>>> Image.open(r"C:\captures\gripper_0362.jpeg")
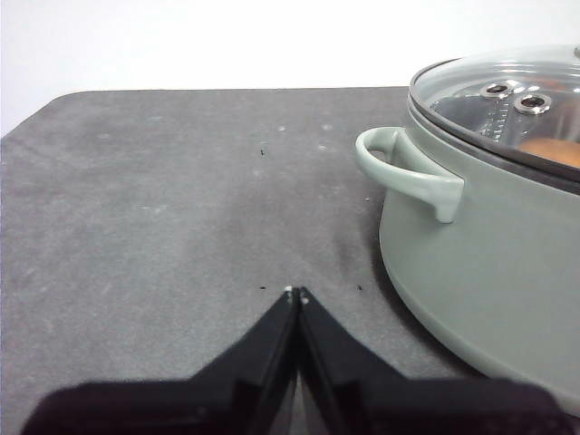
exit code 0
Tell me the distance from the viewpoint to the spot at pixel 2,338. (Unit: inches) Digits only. 10.7
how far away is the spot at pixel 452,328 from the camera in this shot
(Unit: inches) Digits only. 9.0
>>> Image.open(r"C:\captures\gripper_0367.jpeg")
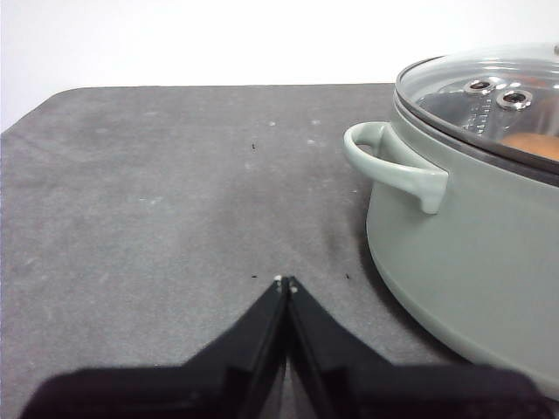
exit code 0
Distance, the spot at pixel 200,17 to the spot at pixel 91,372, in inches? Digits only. 28.7
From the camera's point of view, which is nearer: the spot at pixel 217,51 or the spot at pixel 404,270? spot at pixel 404,270
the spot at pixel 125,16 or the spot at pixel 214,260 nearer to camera spot at pixel 214,260
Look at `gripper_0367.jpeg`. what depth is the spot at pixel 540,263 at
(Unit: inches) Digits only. 6.9
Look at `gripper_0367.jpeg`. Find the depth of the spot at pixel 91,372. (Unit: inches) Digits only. 2.2
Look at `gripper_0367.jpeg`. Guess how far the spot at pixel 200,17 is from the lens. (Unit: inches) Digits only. 26.9
